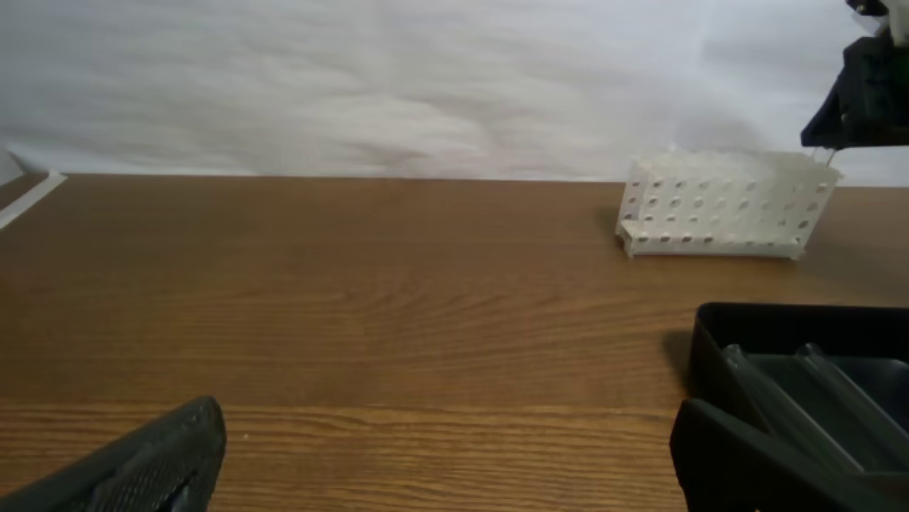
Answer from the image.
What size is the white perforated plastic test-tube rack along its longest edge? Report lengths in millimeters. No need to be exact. 188
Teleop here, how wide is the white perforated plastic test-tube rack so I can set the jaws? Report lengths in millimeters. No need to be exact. 100
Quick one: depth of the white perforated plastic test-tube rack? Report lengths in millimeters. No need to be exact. 439
